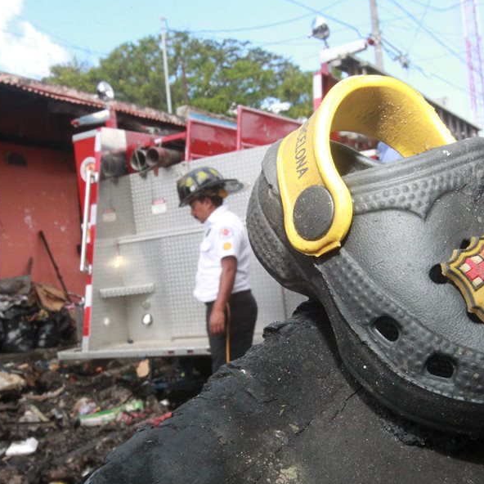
The black helmet at [204, 185]: how long?
A. 0.36 metres
B. 0.19 metres
Answer: A. 0.36 metres
Work out how far the fire truck at [164, 230] is from the black helmet at [204, 185].
A. 0.32 metres
B. 0.55 metres
C. 0.96 metres
Answer: C. 0.96 metres
When you look at this picture and think about how far things are from the camera, which would you say is nearer, the fire truck at [164, 230] or the black helmet at [204, 185]?
A. the black helmet
B. the fire truck
Answer: A. the black helmet
